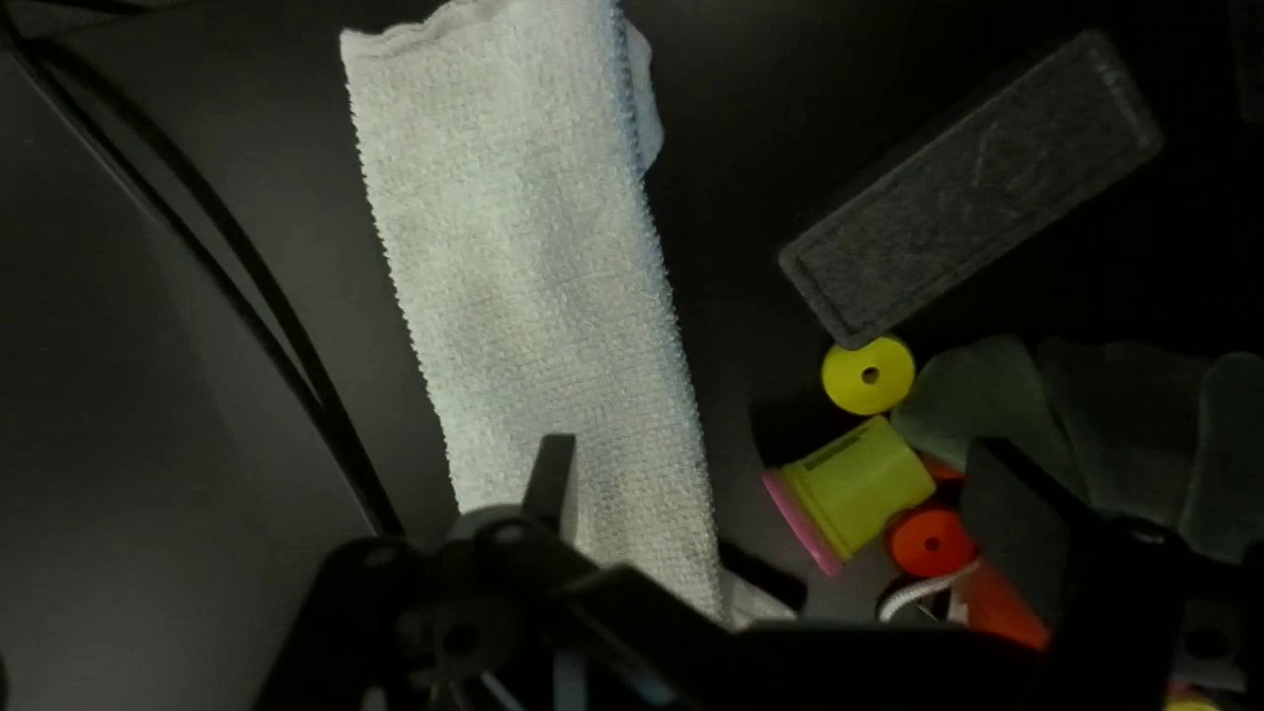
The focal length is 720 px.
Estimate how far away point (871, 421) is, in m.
0.30
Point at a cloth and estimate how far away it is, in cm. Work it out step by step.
Position in the image: (533, 257)
Edge pixels: (418, 359), (671, 295)
Size in the image = sqrt((671 - 418)^2 + (359 - 295)^2) = 261 px
Actual size: about 10.7 cm
Depth = focal length * actual size / size in the image = 720 * 10.7 / 261 = 29.5 cm
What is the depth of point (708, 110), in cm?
27.2
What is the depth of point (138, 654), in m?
0.39
